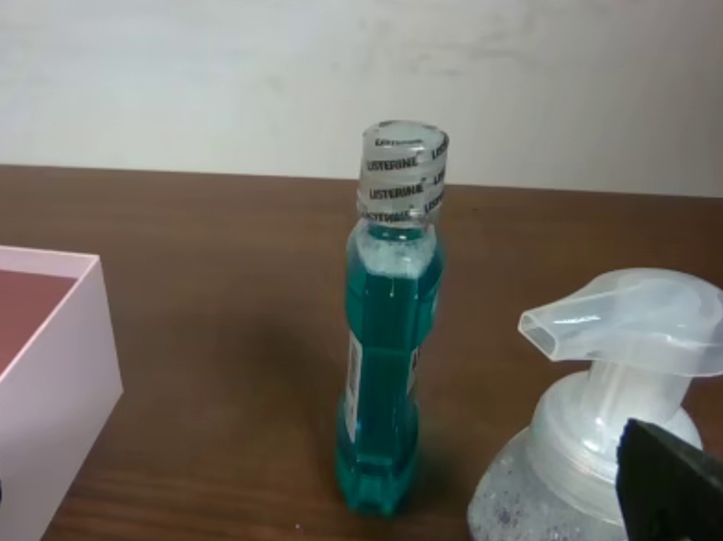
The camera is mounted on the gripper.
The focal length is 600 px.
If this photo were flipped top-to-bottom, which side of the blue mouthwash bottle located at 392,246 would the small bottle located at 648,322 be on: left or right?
Right.
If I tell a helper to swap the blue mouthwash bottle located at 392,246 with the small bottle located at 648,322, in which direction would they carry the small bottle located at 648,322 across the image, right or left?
Left.
